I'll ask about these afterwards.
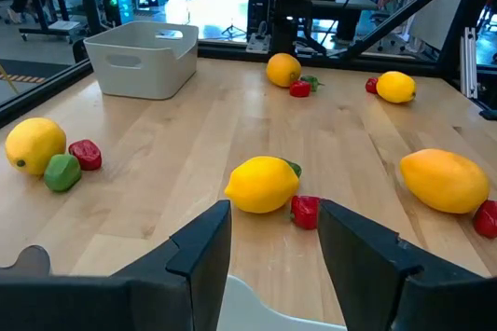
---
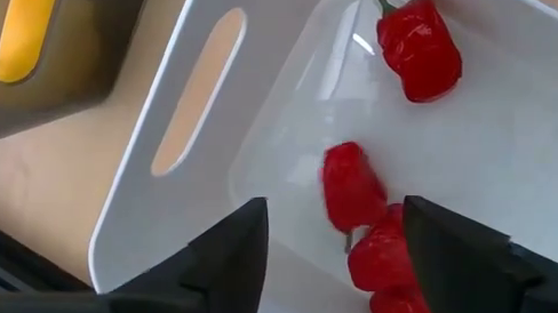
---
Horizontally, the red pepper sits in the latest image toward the right.
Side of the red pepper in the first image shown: left.
